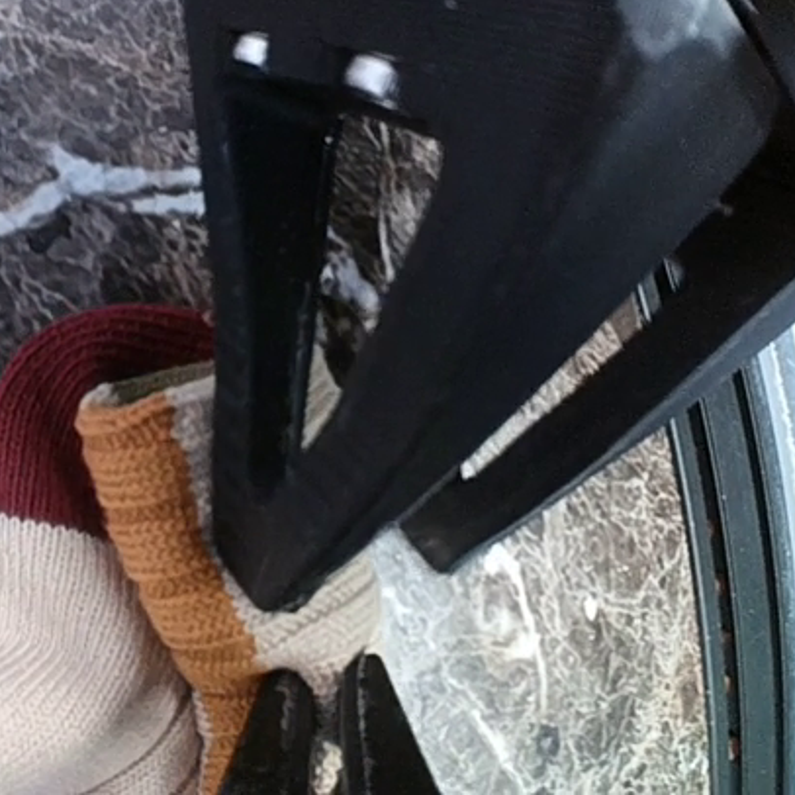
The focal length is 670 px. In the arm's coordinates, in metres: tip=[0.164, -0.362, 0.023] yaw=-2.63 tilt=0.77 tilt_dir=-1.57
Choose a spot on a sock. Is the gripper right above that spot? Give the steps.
Sock: at (49, 692)
Where the gripper would land: (285, 660)
Offset right in the image ≈ -0.041 m
Offset up in the image ≈ 0.000 m
Image right, in the arm's axes = (cos(yaw), sin(yaw)) = (cos(-2.63), sin(-2.63)) = (-0.872, -0.490)
Image up, in the arm's axes = (-sin(yaw), cos(yaw)) = (0.490, -0.872)
Move = offset right · image right + offset up · image up = -0.041 · (-0.872, -0.490) + 0.000 · (0.490, -0.872) = (0.036, 0.020) m
New position = tip + move = (0.164, -0.362) + (0.036, 0.020) = (0.200, -0.342) m
Distance to move = √(0.036² + 0.020²) = 0.041 m
Lined up (within 0.02 m)? 0.041 ≥ 0.02, so no
